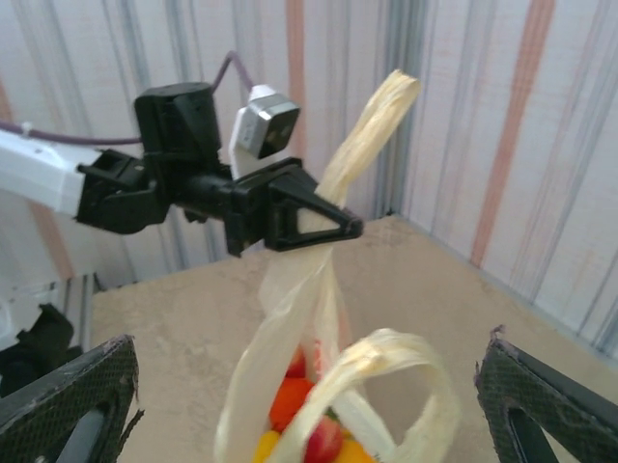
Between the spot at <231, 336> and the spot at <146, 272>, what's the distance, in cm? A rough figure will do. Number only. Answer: 32
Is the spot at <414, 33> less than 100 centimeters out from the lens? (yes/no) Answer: Yes.
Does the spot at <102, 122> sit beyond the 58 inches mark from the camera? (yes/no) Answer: No.
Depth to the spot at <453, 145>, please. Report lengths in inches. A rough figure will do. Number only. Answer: 32
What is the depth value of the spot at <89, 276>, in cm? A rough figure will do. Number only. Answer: 78
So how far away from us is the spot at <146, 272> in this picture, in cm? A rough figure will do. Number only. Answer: 84
